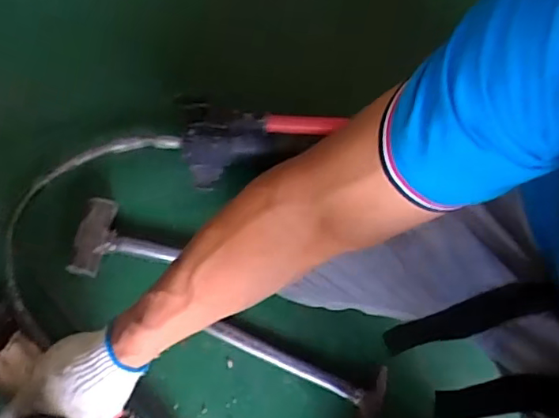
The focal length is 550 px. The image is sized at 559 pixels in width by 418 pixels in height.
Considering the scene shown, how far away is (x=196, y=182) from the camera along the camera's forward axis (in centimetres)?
81.4

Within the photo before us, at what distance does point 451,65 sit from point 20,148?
0.729 m

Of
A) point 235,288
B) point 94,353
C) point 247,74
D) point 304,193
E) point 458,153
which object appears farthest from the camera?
point 247,74

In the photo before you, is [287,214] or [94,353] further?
[94,353]

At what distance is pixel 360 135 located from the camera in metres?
0.355

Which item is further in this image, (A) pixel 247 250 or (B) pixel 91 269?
(B) pixel 91 269

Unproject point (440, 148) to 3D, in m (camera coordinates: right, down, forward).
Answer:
(0.086, -0.032, 0.303)

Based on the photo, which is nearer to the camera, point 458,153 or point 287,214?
point 458,153

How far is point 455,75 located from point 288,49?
25.62 inches

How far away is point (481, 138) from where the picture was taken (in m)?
0.289

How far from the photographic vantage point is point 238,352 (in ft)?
2.437

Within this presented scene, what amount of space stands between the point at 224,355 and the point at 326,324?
0.147 metres

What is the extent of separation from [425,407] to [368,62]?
1.878 ft

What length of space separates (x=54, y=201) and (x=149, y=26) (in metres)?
0.295

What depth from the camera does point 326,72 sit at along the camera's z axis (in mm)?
971

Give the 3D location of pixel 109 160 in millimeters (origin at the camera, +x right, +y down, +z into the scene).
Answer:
(-246, -70, 786)

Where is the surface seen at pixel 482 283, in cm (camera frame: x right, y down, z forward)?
(18.1, 6.7, 50.5)

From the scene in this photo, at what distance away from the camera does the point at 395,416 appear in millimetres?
745

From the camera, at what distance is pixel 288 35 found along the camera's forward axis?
0.883 metres

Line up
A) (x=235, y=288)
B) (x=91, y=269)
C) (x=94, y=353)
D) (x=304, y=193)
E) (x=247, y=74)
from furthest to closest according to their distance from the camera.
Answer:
(x=247, y=74) > (x=91, y=269) > (x=94, y=353) > (x=235, y=288) > (x=304, y=193)

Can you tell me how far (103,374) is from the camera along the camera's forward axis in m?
0.497

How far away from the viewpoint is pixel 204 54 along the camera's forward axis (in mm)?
876

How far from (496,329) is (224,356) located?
37.5 centimetres
